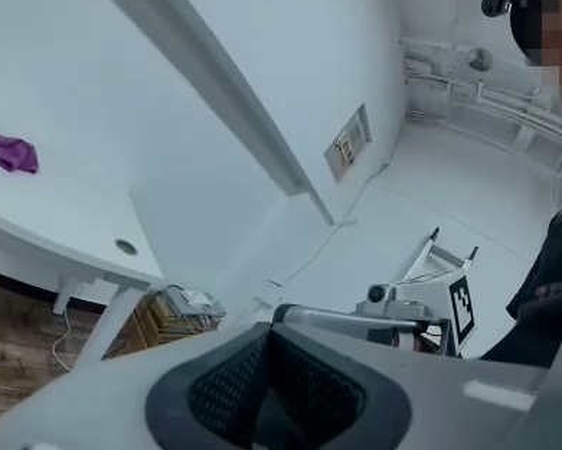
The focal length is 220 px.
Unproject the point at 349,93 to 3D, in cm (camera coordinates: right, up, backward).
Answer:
(46.6, 87.1, -128.8)

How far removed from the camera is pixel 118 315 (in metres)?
0.471

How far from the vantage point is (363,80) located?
131.9 cm

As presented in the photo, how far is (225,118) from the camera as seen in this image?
38.30 inches

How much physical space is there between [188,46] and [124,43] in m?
0.255

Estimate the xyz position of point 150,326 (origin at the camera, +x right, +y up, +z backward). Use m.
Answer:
(-0.685, -0.551, -0.990)

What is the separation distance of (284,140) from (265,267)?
1.030 m

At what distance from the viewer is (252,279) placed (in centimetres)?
173.0

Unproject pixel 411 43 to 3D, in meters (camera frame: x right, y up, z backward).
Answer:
(1.142, 1.518, -1.376)

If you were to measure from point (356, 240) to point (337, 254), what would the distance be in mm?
217

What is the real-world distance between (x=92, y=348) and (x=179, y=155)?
82.6 cm

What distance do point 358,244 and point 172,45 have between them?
1933 millimetres

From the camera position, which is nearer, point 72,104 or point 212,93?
point 72,104

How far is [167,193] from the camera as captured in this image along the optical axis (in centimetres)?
96.2

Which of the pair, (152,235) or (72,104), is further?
(152,235)

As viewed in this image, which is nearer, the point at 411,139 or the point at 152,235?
the point at 152,235

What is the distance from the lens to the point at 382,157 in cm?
208.4

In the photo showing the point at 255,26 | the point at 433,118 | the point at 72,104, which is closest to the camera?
the point at 72,104

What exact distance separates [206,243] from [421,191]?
6.380ft

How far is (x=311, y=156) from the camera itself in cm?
132.9

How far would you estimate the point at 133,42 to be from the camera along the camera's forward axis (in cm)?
54.5

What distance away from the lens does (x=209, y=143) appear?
98.4cm

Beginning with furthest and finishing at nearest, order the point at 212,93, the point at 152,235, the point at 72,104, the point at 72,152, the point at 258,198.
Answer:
the point at 258,198 → the point at 152,235 → the point at 212,93 → the point at 72,152 → the point at 72,104
